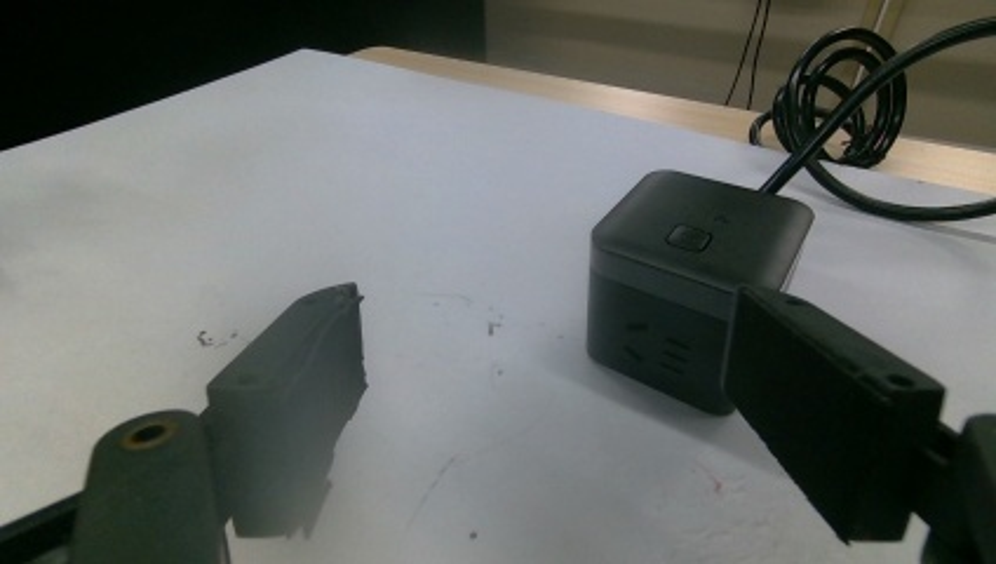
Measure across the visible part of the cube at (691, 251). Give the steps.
Real size ≈ 7.8 cm
Opposite edges: (636, 379), (722, 181)
Size in the image = √((722 − 636)² + (379 − 181)²) = 216 px
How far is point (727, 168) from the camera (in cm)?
30.4
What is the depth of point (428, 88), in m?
0.450
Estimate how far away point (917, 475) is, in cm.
6.6
